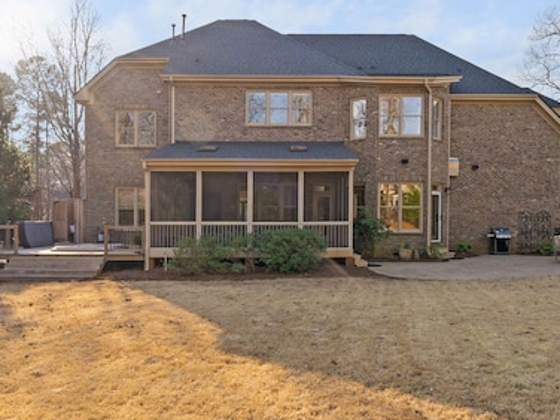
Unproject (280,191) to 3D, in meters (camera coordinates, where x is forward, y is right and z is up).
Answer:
(16.73, 0.09, 0.66)

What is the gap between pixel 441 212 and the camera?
17.0m

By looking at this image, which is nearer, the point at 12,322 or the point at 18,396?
the point at 18,396

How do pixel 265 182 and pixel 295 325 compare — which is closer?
pixel 295 325

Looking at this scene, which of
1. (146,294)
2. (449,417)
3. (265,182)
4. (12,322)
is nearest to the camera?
(449,417)

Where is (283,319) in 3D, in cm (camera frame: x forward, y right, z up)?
(756, 9, -177)

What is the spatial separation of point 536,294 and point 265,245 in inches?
284

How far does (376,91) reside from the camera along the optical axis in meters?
16.3

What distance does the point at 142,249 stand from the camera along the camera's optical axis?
14817 mm

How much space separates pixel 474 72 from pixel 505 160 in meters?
4.27

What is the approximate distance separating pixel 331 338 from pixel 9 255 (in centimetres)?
1158

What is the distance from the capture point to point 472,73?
1940 centimetres

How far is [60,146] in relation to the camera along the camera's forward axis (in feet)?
118

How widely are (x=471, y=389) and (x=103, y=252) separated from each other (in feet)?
41.4

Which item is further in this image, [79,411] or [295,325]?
[295,325]

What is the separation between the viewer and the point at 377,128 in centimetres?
1619

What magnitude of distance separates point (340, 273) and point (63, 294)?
22.4 feet

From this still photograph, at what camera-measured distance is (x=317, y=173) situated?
52.3 feet

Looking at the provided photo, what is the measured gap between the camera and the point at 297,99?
16.9 metres

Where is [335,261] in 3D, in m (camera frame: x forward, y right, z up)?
(14.64, 1.81, -1.63)

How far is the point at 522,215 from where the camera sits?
18139 millimetres

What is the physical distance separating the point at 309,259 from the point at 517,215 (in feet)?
33.9

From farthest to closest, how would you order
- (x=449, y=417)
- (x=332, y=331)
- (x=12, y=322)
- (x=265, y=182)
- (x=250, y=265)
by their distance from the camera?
(x=265, y=182) > (x=250, y=265) > (x=12, y=322) > (x=332, y=331) > (x=449, y=417)
